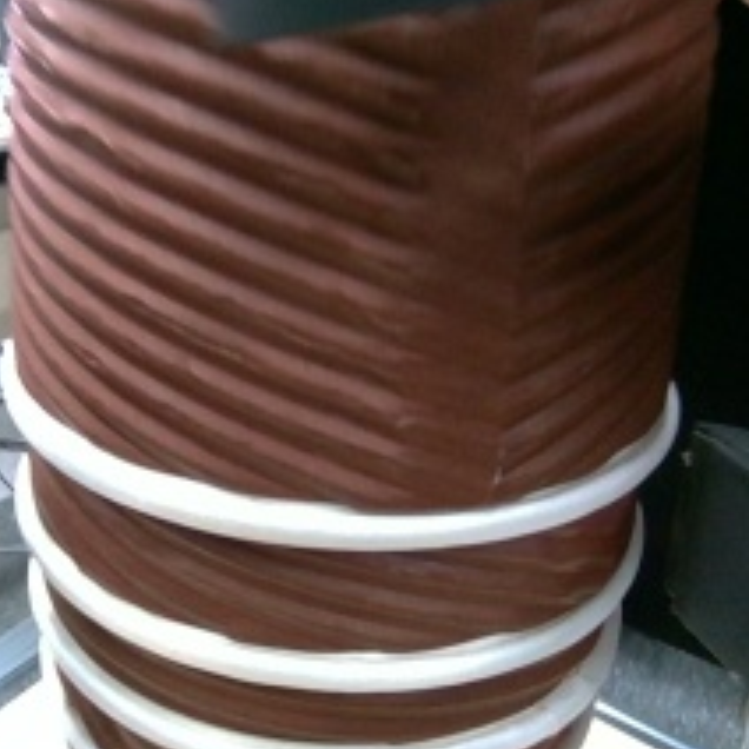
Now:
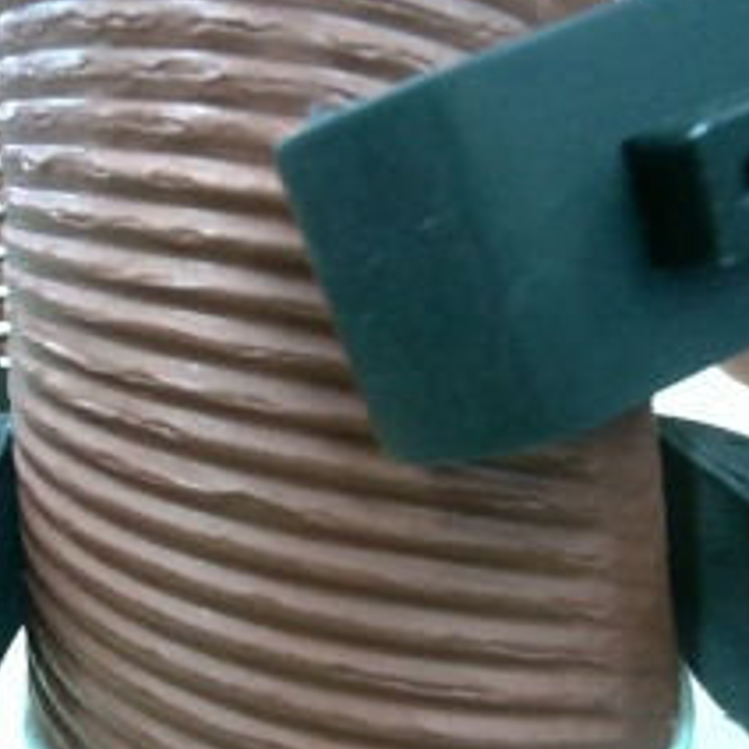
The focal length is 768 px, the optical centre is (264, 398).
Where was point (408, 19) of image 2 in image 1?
out of view
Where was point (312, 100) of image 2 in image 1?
out of view
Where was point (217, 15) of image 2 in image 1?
out of view
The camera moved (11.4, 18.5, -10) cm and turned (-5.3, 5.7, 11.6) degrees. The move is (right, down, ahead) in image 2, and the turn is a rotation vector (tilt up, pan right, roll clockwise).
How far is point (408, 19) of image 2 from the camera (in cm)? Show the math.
In image 1: out of view, so can't triangulate
Estimated depth ≈ 5.9 cm
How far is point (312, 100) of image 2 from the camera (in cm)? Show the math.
In image 1: out of view, so can't triangulate
Estimated depth ≈ 6.1 cm
